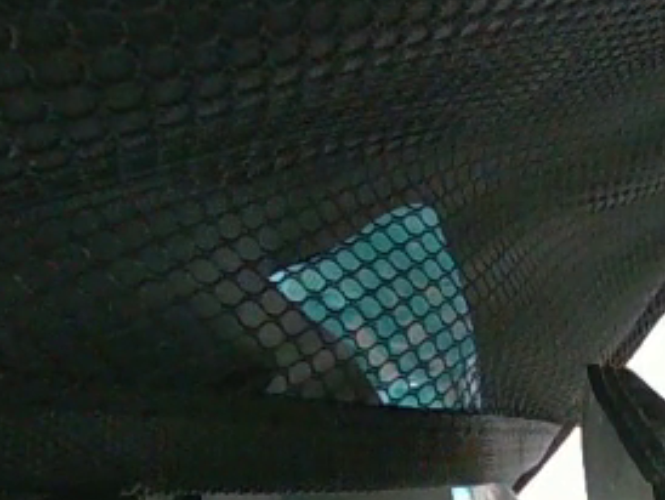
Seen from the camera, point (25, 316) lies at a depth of 9.8cm.
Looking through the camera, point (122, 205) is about 9.6cm away.
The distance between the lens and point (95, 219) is 9.6cm.
